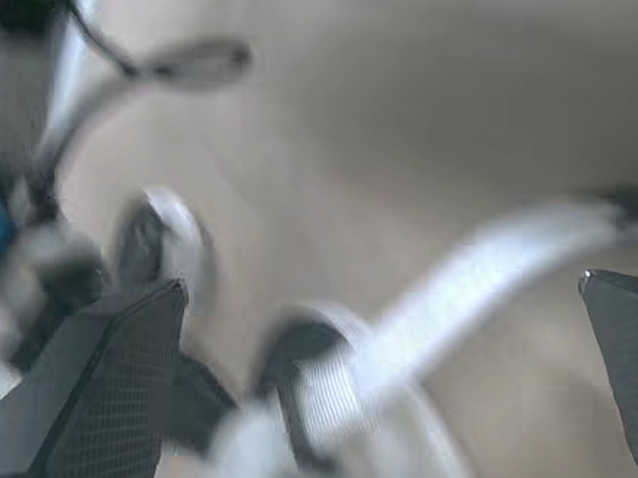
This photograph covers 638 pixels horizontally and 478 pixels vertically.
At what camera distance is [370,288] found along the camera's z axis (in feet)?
0.77

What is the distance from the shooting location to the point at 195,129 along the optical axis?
385 millimetres

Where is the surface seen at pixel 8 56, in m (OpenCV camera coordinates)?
(-0.125, -0.074, 0.237)

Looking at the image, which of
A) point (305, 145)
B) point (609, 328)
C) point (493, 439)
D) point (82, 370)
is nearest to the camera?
point (82, 370)

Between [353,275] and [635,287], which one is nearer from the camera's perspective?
[635,287]

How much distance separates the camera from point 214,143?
36.2 cm

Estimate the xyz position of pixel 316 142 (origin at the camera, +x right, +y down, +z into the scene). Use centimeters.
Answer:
(-0.1, -4.6, 27.7)

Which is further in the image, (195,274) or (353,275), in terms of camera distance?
(195,274)

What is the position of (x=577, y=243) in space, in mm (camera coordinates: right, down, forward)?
(74, 1, 162)

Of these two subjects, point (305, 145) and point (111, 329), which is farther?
point (305, 145)

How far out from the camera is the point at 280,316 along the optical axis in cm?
28.5

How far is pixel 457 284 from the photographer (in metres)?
0.20

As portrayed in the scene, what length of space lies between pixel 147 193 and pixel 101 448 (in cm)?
38.3

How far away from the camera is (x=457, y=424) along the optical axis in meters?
0.19

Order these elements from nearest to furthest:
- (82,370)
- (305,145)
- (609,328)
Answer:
(82,370), (609,328), (305,145)

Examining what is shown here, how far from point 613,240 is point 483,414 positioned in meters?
0.07

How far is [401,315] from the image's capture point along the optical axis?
216mm

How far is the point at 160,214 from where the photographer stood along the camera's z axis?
1.217ft

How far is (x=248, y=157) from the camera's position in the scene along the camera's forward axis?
32.8 centimetres

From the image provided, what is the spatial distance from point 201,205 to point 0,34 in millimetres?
158

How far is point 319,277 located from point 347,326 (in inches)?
1.56

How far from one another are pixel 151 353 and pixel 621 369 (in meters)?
0.07
